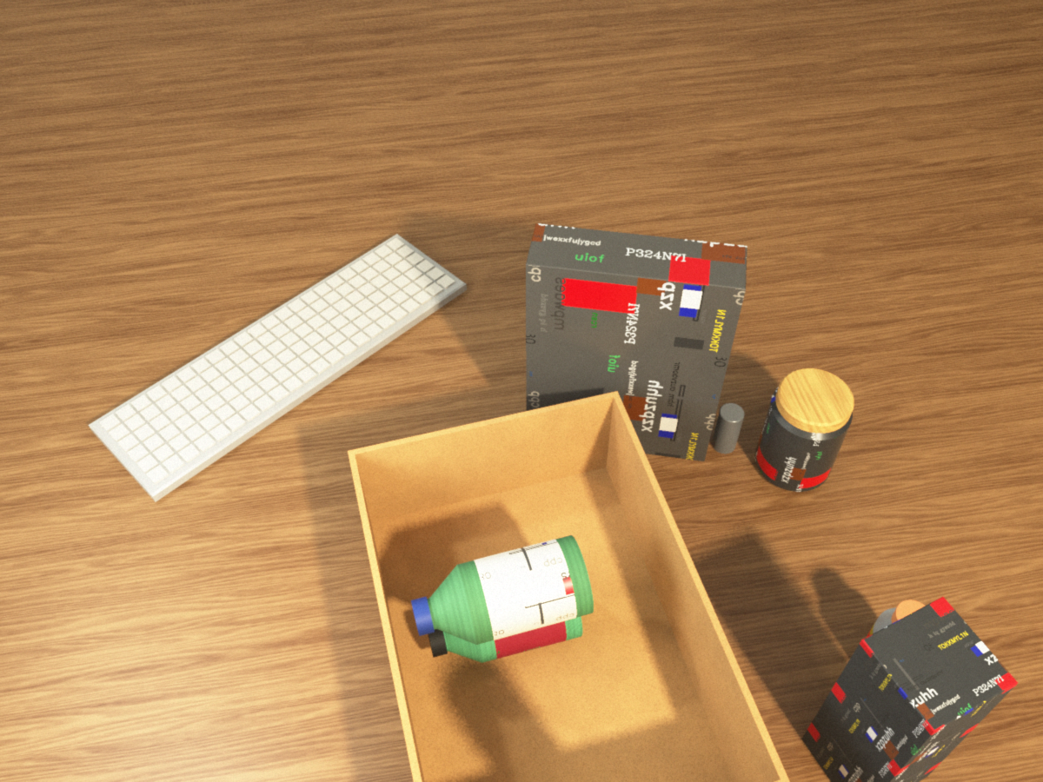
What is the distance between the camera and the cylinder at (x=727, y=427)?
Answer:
It's roughly 98.9 cm from the lens.
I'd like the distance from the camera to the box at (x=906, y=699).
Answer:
It's 65.3 cm away.
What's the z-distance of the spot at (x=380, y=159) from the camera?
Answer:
134.9 cm, roughly.
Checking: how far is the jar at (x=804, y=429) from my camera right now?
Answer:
Estimated at 91.5 cm.
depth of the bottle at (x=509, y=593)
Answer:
The bottle at (x=509, y=593) sits about 78.1 cm away.
